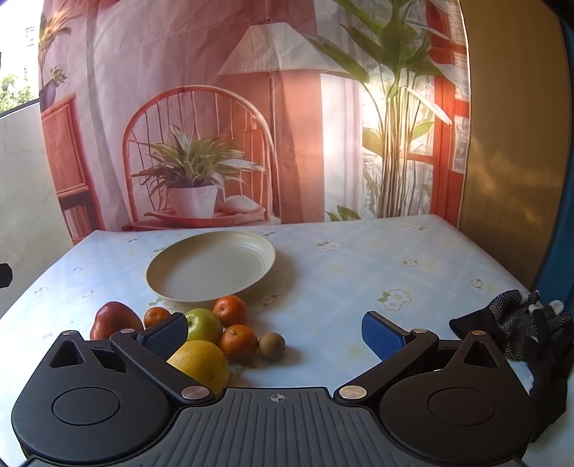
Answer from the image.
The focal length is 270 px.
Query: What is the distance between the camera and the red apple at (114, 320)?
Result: I'd estimate 229 millimetres.
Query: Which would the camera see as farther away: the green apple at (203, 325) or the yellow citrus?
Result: The green apple, I'd say.
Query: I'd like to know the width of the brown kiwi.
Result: 26 millimetres wide.
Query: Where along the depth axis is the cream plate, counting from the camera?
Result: Roughly 402 millimetres.
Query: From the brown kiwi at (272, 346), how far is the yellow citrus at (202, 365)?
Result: ~73 millimetres
